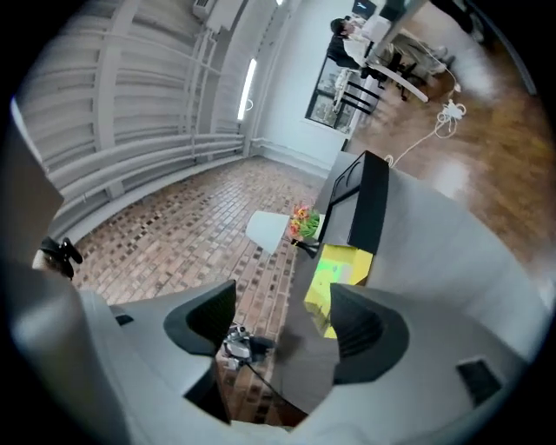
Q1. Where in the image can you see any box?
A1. 340,271

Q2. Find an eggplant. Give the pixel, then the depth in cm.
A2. no eggplant in view

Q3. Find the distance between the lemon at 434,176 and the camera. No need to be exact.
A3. no lemon in view

